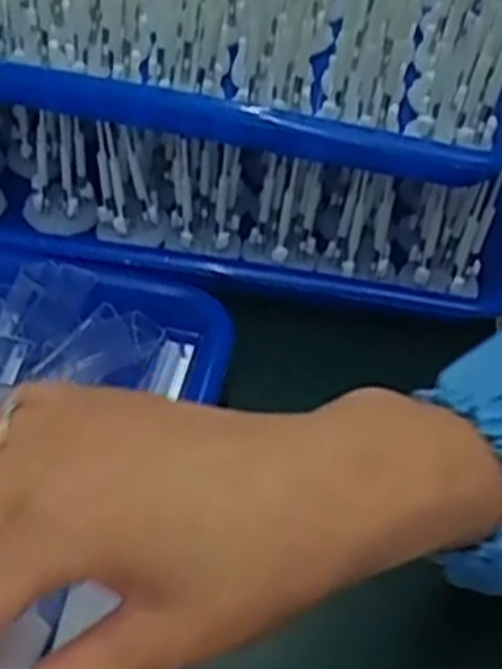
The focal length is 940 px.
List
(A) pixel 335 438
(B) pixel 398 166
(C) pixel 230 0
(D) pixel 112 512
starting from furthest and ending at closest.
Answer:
(C) pixel 230 0 > (B) pixel 398 166 > (A) pixel 335 438 > (D) pixel 112 512

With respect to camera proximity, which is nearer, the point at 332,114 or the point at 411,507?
the point at 411,507

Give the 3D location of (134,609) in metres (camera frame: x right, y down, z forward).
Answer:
(-0.030, 0.071, 0.243)

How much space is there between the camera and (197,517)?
23.3 centimetres

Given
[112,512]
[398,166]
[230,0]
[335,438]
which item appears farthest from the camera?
[230,0]

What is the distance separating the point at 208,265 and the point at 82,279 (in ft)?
0.196

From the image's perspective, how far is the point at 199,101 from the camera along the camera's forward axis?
393 millimetres

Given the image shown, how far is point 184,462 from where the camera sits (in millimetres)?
244

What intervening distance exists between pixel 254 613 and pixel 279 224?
0.259 meters

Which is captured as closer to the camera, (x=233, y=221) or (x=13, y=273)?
(x=13, y=273)

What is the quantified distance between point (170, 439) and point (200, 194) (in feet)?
0.801

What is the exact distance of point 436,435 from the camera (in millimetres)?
267

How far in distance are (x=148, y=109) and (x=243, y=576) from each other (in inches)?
9.17

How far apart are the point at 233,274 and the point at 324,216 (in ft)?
0.275

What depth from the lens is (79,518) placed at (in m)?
0.228

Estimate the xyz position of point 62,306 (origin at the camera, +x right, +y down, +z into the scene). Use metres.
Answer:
(-0.088, -0.013, 0.433)

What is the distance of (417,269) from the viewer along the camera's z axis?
1.519ft

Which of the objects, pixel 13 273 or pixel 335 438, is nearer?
pixel 335 438

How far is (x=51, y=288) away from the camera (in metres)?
0.429

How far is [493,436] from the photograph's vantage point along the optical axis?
26.6 centimetres

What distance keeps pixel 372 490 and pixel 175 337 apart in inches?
6.90

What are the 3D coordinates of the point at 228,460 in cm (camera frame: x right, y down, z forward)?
(-0.6, 3.3, 24.6)

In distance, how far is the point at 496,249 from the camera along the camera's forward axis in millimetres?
458
